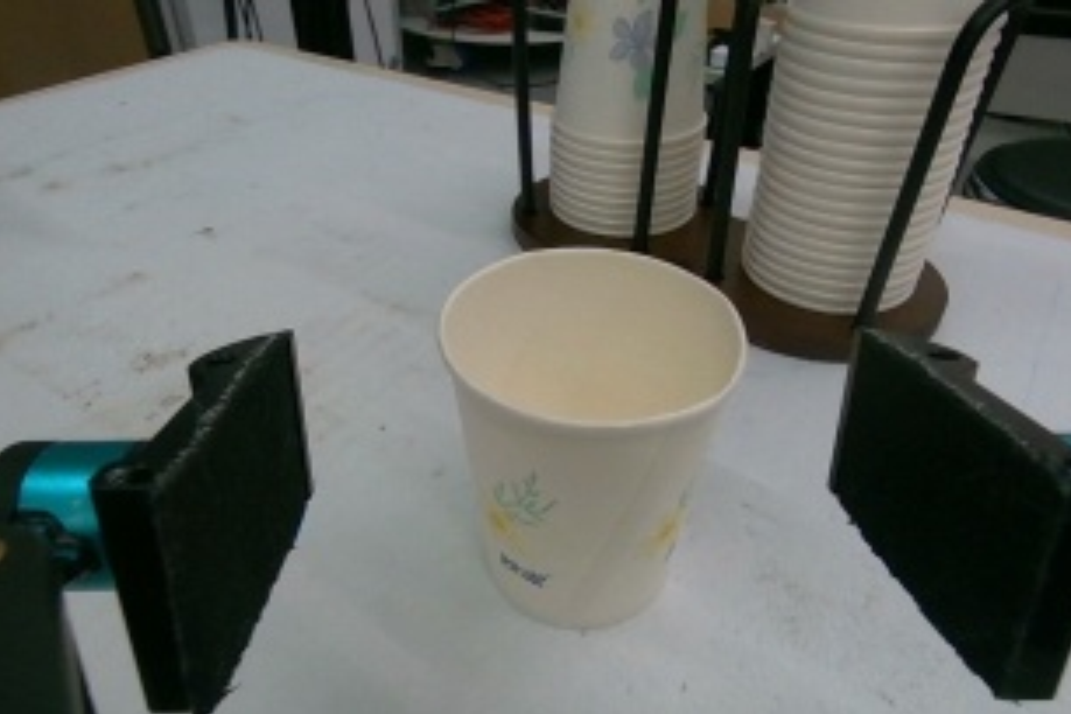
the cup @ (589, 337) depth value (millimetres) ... 210
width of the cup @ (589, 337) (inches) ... 2
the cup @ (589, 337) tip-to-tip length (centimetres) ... 10
